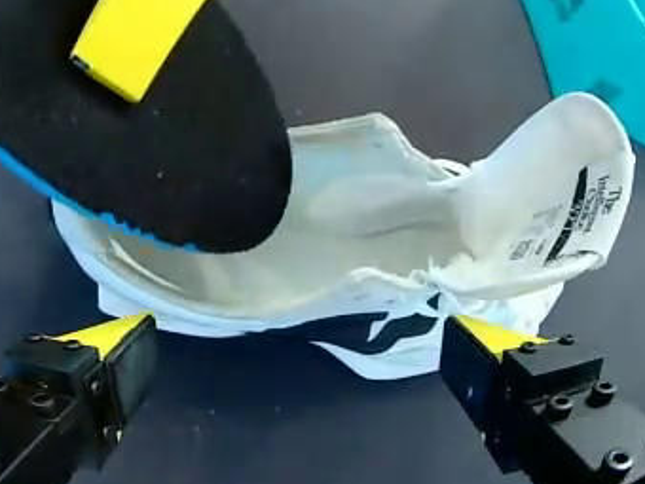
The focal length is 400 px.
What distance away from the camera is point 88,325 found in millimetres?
195

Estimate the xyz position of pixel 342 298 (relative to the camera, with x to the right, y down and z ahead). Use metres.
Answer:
(0.007, 0.019, 0.130)

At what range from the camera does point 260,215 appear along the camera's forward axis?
12.2 centimetres

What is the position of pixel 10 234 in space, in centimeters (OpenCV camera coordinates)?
(-19.0, 0.4, 19.1)

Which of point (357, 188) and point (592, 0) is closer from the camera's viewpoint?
point (357, 188)

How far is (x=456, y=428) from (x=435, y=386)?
0.117 feet

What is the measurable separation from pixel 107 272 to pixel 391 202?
0.113 metres

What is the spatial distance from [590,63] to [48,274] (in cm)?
48.6

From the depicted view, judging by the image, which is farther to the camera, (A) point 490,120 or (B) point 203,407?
(A) point 490,120

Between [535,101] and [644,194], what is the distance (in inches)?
7.85

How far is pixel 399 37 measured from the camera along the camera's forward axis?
0.317m

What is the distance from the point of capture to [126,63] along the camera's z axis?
7.4cm

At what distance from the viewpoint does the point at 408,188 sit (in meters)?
0.157

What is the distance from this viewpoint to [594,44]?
11.62 inches

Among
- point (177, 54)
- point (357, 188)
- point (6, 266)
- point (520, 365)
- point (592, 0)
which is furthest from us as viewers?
point (592, 0)

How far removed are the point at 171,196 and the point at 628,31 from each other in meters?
0.396

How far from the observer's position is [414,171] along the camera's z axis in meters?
0.152

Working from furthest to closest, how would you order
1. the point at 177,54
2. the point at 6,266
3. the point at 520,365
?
the point at 6,266 > the point at 177,54 > the point at 520,365

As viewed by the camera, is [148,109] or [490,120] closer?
[148,109]

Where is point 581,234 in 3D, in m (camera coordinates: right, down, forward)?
(0.072, 0.001, 0.095)

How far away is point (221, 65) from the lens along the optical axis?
0.109 m

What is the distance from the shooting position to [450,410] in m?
0.240

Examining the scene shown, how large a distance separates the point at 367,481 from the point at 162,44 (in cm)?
24.6
